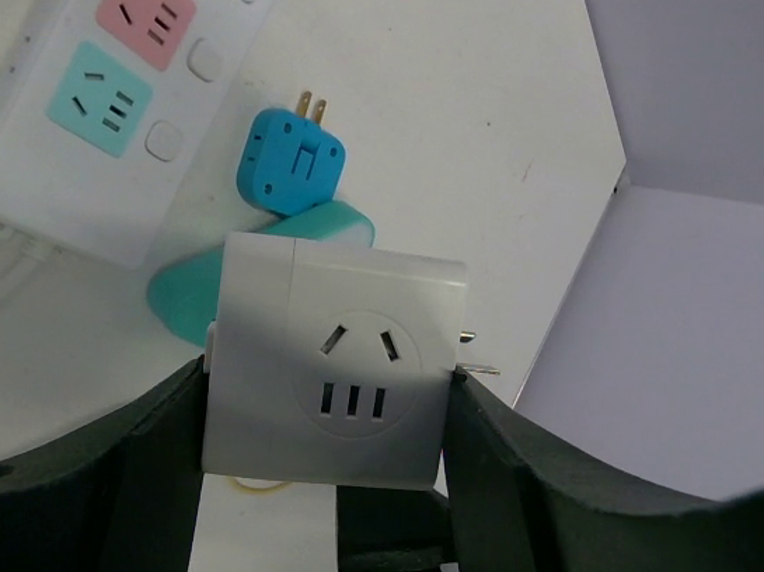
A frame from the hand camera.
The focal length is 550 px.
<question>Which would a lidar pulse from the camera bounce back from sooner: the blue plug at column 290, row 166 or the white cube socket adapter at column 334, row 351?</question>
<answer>the white cube socket adapter</answer>
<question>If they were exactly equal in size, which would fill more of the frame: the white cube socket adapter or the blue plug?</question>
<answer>the white cube socket adapter</answer>
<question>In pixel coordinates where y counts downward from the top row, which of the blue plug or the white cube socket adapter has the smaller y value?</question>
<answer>the blue plug</answer>
